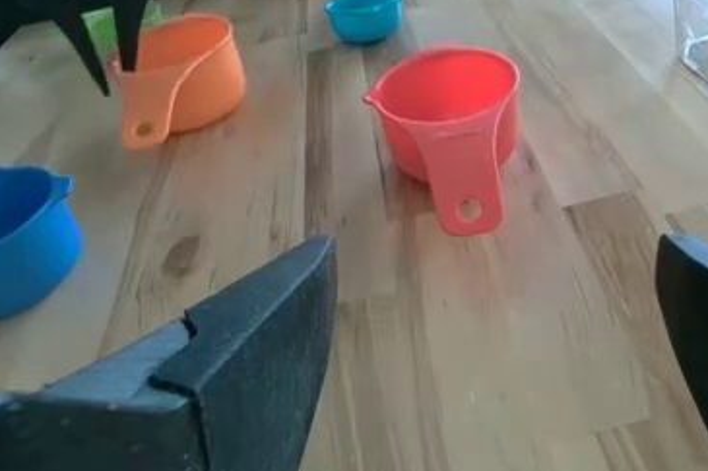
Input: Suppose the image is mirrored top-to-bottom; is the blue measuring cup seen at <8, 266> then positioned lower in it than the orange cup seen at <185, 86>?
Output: no
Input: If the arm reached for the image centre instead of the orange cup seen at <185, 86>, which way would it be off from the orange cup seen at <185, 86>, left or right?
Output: right
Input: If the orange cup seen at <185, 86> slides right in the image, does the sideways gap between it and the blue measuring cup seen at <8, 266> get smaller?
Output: no
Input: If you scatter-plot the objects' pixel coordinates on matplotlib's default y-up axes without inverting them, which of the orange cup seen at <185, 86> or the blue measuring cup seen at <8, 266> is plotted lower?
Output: the orange cup
